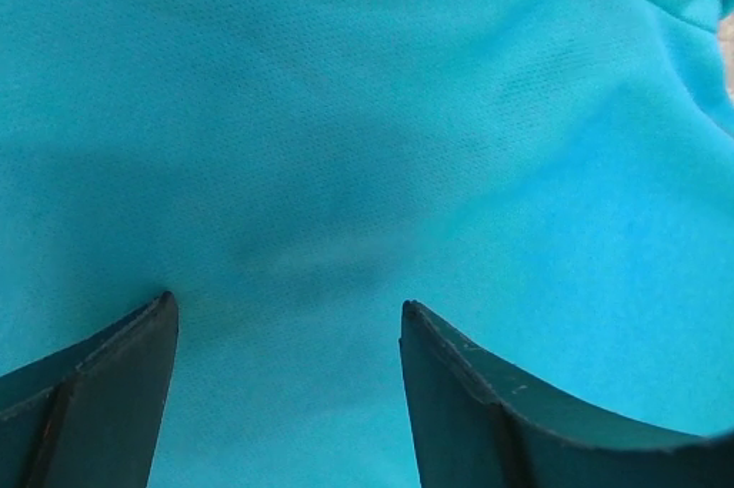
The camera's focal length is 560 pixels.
- What is the distance that the fingertips are from the teal t-shirt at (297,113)? [inches] Roughly is fine.
- 2 inches
